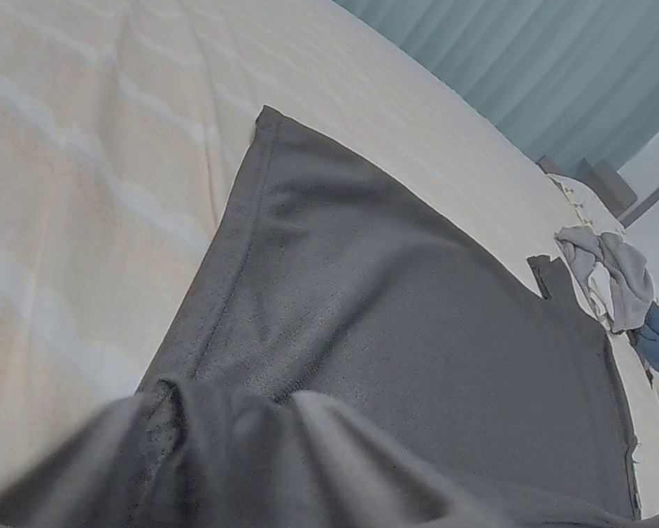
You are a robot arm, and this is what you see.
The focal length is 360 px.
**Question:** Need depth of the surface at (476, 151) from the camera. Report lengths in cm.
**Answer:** 72.5

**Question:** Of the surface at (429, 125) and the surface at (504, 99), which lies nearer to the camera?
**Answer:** surface at (429, 125)

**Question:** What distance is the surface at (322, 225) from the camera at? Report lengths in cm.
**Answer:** 22.4

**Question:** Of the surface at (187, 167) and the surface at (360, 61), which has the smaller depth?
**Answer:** surface at (187, 167)

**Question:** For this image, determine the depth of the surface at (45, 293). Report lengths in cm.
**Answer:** 10.1

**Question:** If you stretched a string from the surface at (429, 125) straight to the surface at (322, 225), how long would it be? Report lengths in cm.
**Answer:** 46.5

